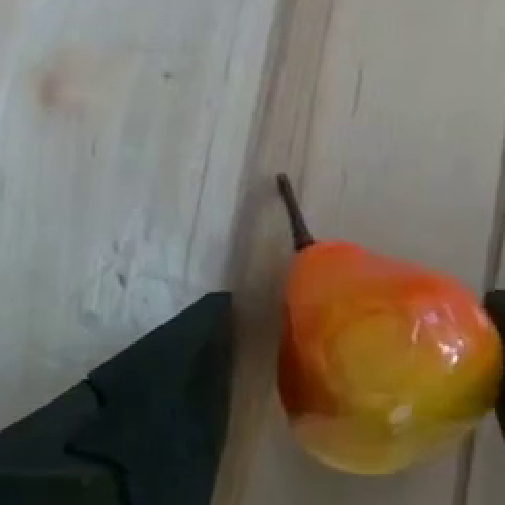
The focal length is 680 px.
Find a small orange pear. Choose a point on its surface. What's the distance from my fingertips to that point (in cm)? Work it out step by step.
Where the fingertips would meet: at (374, 329), depth ≈ 10.9 cm
Small orange pear: at (388, 359), depth ≈ 8.4 cm
Ahead = object depth - fingertip depth = 8.4 - 10.9 = -2.5 cm
Right of the fingertips ≈ -0.1 cm
Down from the fingertips ≈ 0.0 cm
Straight-line distance = √(ahead² + right² + down²) = √((-2.5)² + (-0.1)² + 0.0²) = 2.5 cm
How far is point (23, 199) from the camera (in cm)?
11.1
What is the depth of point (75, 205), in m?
0.112
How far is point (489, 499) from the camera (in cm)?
10.9
